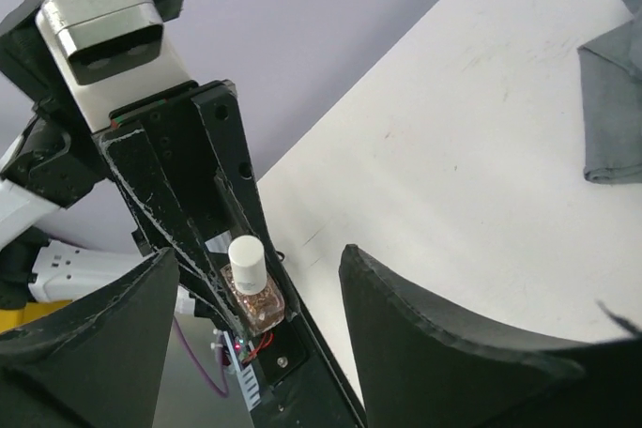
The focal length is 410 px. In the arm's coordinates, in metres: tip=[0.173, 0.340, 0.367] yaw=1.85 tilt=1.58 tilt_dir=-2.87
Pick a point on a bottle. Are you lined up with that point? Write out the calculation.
Bottle: pixel (250, 282)
Going straight down, the gripper lands at: (514, 423)
Gap right in the picture ~ -0.028 m
Gap up in the picture ~ 0.010 m
Picture right, in the arm's axes = (cos(yaw), sin(yaw)) = (cos(1.85), sin(1.85)) = (-0.276, 0.961)
Picture up, in the arm's axes = (-sin(yaw), cos(yaw)) = (-0.961, -0.276)
Move = gap right * picture right + gap up * picture up = -0.028 * (-0.276, 0.961) + 0.010 * (-0.961, -0.276) = (-0.002, -0.030) m
Goal = tip + move = (0.173, 0.340) + (-0.002, -0.030) = (0.171, 0.310) m
Distance to move = sqrt((-0.002)**2 + (-0.030)**2) = 0.030 m
Lined up (within 0.02 m)? 0.030 >= 0.02, so no
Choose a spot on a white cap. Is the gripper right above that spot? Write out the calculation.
White cap: pixel (247, 252)
Going straight down, the gripper lands at: (514, 423)
Gap right in the picture ~ -0.018 m
Gap up in the picture ~ 0.016 m
Picture right, in the arm's axes = (cos(yaw), sin(yaw)) = (cos(1.85), sin(1.85)) = (-0.276, 0.961)
Picture up, in the arm's axes = (-sin(yaw), cos(yaw)) = (-0.961, -0.276)
Move = gap right * picture right + gap up * picture up = -0.018 * (-0.276, 0.961) + 0.016 * (-0.961, -0.276) = (-0.010, -0.022) m
Goal = tip + move = (0.173, 0.340) + (-0.010, -0.022) = (0.163, 0.318) m
Distance to move = sqrt((-0.010)**2 + (-0.022)**2) = 0.024 m
Lined up (within 0.02 m)? 0.024 >= 0.02, so no
